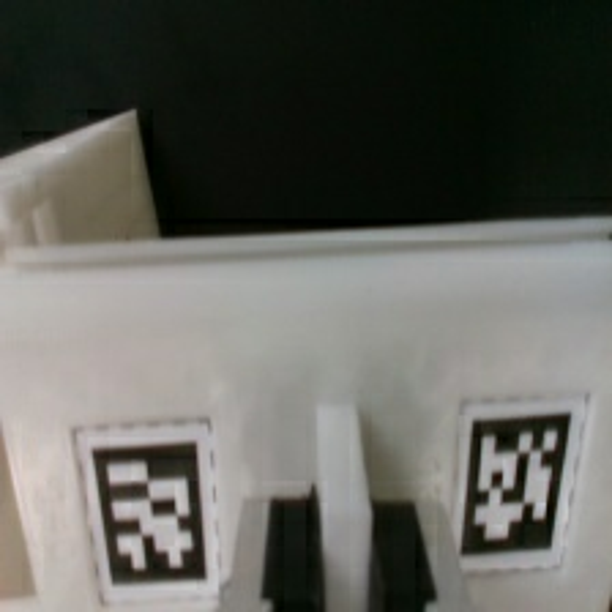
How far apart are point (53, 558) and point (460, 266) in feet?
0.367

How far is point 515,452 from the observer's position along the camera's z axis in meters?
0.110

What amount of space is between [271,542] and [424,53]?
3.40 inches

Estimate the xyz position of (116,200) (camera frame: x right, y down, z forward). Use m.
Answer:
(-0.061, -0.018, 0.136)

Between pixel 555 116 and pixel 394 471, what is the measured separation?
0.076 m

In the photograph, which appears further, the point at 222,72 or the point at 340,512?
the point at 222,72

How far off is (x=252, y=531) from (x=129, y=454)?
33 millimetres

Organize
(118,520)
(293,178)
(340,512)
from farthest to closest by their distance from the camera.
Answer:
(293,178) > (118,520) > (340,512)

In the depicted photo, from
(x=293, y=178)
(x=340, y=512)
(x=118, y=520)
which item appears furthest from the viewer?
(x=293, y=178)

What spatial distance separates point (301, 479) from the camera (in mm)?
111

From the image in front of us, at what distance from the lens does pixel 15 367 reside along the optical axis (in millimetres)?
102

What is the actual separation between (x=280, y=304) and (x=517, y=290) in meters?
0.055

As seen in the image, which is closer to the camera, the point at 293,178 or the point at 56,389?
the point at 56,389

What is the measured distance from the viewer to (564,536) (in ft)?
0.384

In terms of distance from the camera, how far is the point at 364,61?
4.94 inches

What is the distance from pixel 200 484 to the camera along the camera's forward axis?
0.110 meters

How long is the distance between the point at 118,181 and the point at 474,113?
4.31 inches

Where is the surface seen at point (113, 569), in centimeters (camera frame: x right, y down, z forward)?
(-5.2, 4.0, 11.5)

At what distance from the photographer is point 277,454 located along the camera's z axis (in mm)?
109

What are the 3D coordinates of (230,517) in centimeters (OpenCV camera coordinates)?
(-2.1, 3.2, 11.3)

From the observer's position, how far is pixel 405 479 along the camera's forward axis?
0.366 ft

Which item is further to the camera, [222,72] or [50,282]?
[222,72]

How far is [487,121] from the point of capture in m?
0.128
